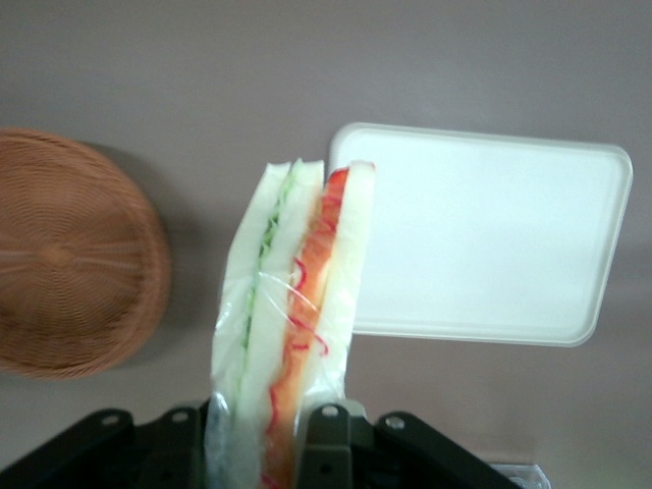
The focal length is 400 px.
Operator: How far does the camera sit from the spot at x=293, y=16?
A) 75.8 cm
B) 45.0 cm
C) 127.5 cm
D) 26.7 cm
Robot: B)
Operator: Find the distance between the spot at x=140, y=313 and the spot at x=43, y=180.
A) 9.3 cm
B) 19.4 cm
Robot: B)
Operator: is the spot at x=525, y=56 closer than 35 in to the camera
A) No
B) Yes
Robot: B)
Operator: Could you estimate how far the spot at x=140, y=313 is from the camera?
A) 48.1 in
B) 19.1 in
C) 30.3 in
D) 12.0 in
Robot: B)
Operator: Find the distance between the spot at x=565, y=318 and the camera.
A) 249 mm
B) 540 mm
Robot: B)
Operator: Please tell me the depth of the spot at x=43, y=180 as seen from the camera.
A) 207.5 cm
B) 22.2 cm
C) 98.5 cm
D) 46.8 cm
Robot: D)
